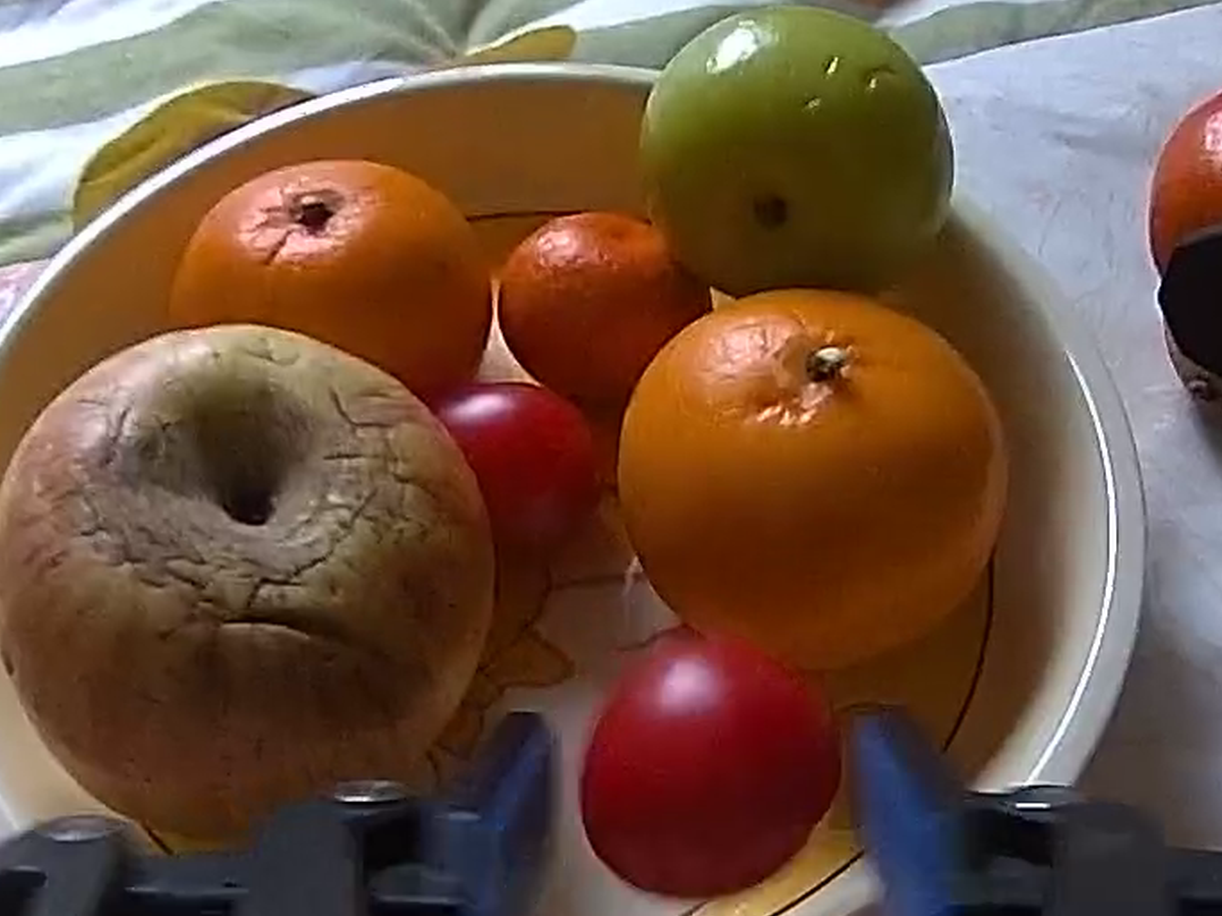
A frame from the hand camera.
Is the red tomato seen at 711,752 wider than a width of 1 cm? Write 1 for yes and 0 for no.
1
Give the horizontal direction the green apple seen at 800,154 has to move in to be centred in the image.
Left.
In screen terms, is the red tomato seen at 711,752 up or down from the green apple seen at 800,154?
Down.
